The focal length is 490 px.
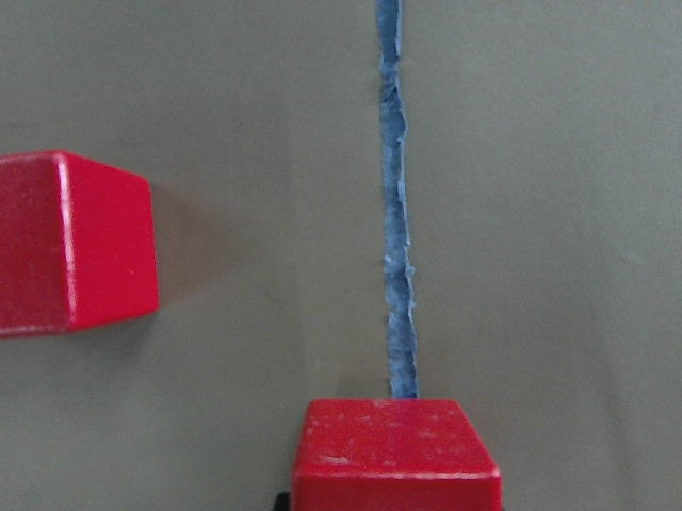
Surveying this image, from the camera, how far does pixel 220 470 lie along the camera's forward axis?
0.176 meters

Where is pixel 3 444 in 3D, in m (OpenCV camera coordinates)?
(-0.126, 0.071, 0.183)

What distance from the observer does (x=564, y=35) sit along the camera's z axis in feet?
0.548

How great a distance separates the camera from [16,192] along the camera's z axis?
128mm

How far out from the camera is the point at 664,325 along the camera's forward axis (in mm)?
165

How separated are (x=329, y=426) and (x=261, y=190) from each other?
0.276ft

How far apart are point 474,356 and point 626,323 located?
52 millimetres

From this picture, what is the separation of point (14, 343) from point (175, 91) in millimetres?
111

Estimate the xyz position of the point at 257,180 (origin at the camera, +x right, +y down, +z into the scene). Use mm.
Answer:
(-30, -26, 175)

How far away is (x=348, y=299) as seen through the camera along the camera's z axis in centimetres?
17.3

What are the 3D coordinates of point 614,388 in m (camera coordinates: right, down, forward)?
(0.092, 0.045, 0.166)

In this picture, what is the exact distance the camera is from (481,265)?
0.169 m

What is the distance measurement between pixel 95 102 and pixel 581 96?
17.2cm

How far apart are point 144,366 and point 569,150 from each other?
0.549 ft

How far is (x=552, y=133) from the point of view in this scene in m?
0.168

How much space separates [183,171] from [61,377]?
8.8cm

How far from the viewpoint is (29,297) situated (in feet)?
0.418

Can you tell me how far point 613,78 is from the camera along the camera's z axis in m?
0.166
